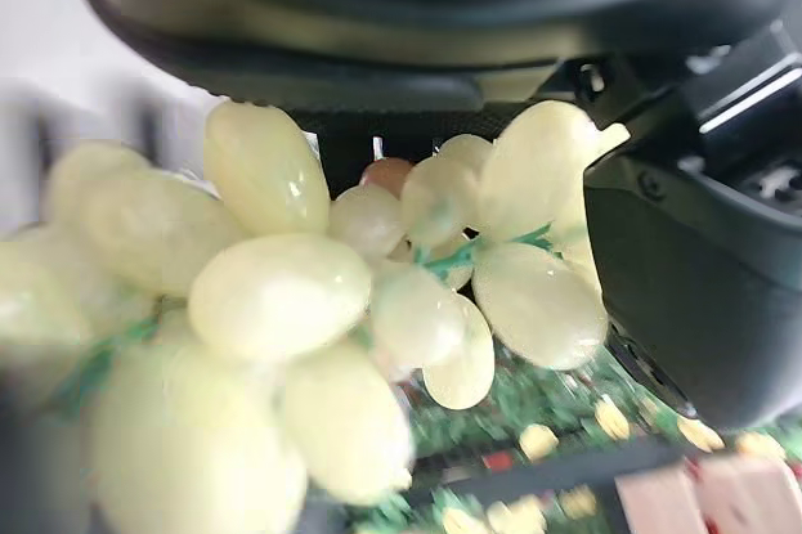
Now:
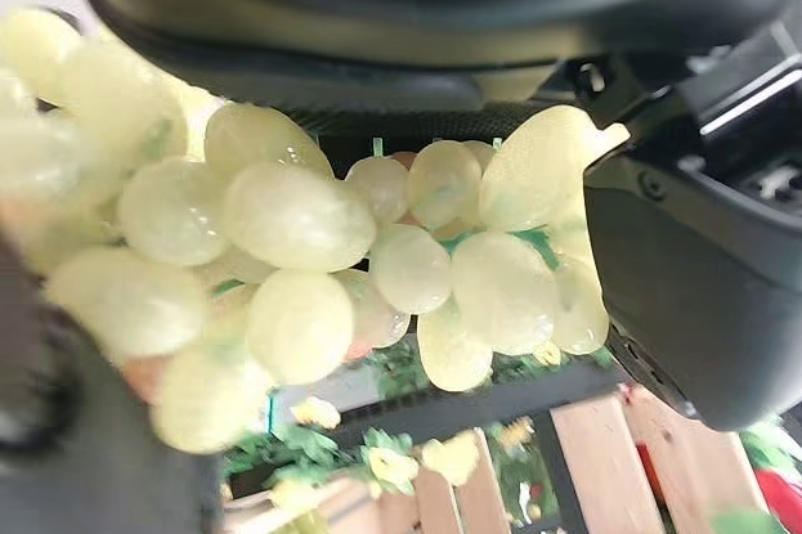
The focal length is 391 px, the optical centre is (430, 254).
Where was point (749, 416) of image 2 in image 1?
on the gripper
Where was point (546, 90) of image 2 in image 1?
on the gripper
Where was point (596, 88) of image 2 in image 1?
on the gripper
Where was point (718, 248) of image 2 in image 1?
on the gripper
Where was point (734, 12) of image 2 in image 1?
on the gripper
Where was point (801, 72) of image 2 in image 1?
on the gripper
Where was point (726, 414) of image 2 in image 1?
on the gripper
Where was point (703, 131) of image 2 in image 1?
on the gripper
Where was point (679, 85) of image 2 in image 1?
on the gripper
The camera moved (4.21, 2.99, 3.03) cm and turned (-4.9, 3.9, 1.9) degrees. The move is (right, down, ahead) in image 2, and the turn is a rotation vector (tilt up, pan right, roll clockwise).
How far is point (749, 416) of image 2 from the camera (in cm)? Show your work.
Same point in image 1: it moves with the camera, so can't triangulate
Depth ≈ 6.3 cm
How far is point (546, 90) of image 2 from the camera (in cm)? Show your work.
Same point in image 1: it moves with the camera, so can't triangulate
Depth ≈ 6.2 cm
